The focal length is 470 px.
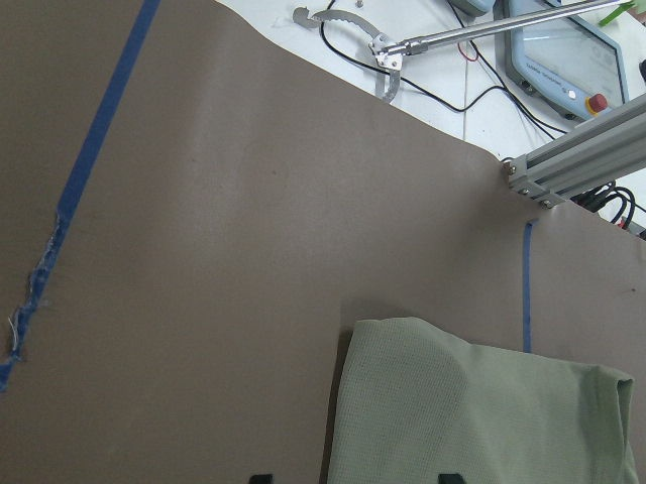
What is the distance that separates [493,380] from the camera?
0.406 meters

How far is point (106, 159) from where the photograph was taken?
11.76 inches

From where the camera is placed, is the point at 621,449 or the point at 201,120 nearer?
the point at 201,120

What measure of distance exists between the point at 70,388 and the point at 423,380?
240 millimetres

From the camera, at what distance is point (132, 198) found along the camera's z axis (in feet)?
0.985

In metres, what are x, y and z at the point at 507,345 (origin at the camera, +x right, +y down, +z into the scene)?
(0.167, 0.092, 0.428)

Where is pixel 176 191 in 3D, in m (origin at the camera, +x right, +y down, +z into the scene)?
(-0.099, -0.036, 0.315)

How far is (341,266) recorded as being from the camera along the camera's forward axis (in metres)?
0.364

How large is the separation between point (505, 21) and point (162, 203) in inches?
23.96

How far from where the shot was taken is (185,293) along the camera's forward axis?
0.299 meters

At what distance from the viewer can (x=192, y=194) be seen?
0.320 meters

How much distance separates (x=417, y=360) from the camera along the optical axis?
1.159 ft

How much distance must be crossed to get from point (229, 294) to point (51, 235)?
0.363 feet

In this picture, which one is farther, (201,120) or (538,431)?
(538,431)

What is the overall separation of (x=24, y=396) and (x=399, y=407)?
0.241m

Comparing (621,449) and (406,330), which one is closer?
(406,330)

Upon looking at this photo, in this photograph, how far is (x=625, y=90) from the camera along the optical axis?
0.862 metres

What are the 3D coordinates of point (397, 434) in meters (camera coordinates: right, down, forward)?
(0.054, 0.139, 0.345)

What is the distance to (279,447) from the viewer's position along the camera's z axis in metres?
0.301

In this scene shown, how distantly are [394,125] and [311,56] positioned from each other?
17.8 cm

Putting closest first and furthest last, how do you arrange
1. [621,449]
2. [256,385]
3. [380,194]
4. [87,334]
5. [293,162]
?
1. [87,334]
2. [256,385]
3. [293,162]
4. [380,194]
5. [621,449]

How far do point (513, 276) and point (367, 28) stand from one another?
0.351 meters

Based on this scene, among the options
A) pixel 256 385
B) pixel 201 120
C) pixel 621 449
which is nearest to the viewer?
pixel 256 385
